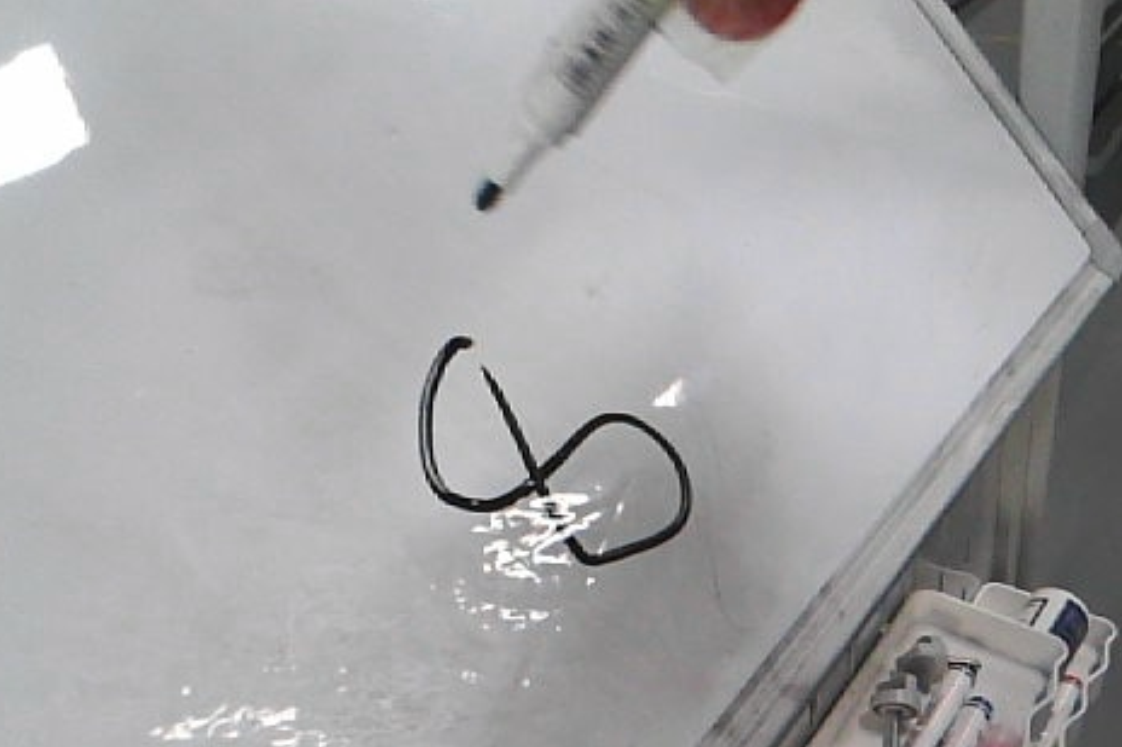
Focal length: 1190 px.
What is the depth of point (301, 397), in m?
0.32
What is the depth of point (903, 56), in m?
0.58
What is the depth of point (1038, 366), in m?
0.55
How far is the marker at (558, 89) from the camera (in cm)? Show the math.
Actual size ~ 1.4 cm
Edge pixels: (534, 72), (591, 113)
Size in the image = sqrt((591 - 534)**2 + (113 - 72)**2) = 70 px
Distance = focal length * actual size / size in the image = 1190 * 1.4 / 70 = 23.8 cm
